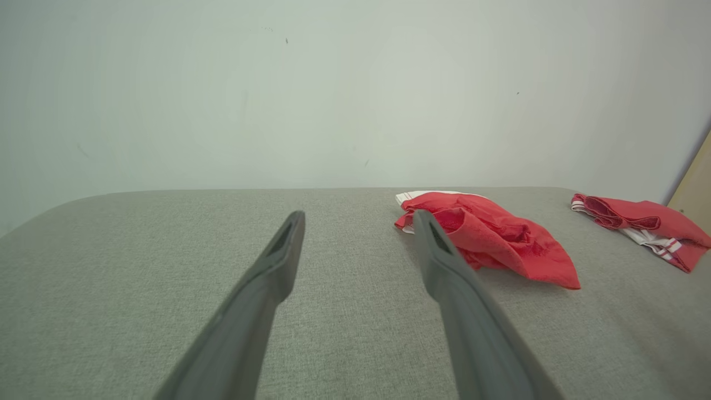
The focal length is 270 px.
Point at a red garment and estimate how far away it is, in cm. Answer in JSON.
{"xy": [502, 242], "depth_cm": 23.2}
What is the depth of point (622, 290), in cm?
27.6
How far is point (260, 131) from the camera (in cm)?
55.6
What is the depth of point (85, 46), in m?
0.44
